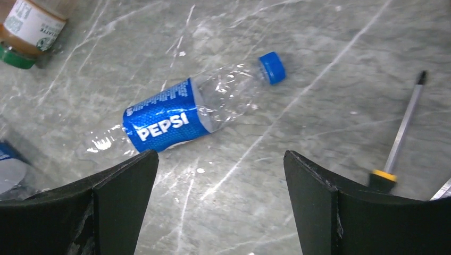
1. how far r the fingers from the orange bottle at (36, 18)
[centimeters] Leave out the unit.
32.8
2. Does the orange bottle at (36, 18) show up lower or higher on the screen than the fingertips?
higher
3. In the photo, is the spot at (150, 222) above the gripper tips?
no
